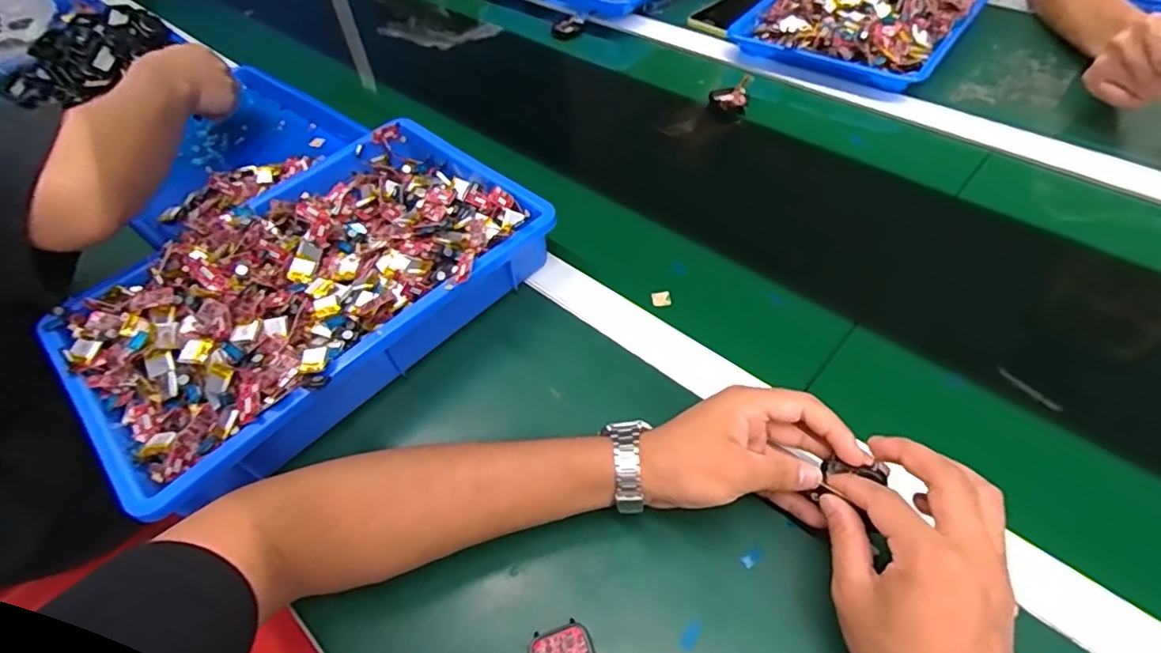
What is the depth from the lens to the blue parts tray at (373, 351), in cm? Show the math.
Edges: (97, 455), (546, 200)
Actual size across the view: about 45.0 cm
Size in the image = sqrt((546 - 97)^2 + (455 - 200)^2) = 516 px
Focal length: about 590 px
Distance from the camera = focal length * actual size / size in the image = 590 * 45.0 / 516 = 51.5 cm
